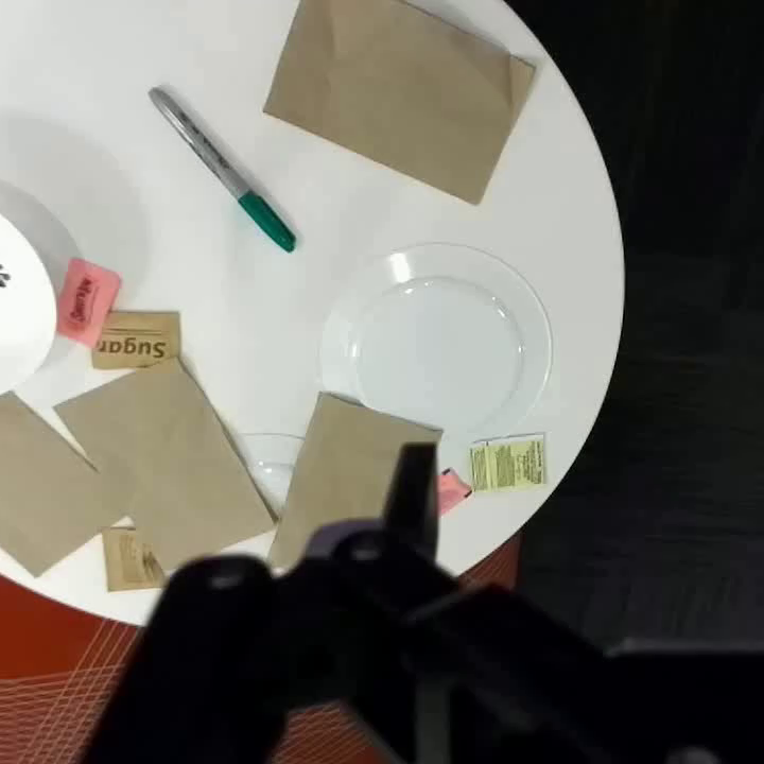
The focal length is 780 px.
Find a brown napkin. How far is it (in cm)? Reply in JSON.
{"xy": [395, 86], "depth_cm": 54.0}
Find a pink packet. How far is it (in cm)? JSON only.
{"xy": [89, 282], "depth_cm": 56.3}
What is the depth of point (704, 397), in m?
1.609
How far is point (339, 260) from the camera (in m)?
0.589
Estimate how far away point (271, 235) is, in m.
0.564
